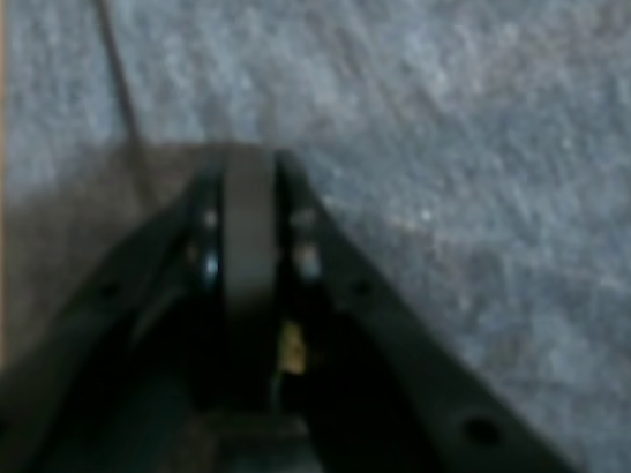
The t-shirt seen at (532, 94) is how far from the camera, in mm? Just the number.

127

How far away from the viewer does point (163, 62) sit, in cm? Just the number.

12.6

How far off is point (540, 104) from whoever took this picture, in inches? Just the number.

5.0

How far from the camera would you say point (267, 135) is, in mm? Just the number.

127

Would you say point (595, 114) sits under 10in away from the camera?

yes

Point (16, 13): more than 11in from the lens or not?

no

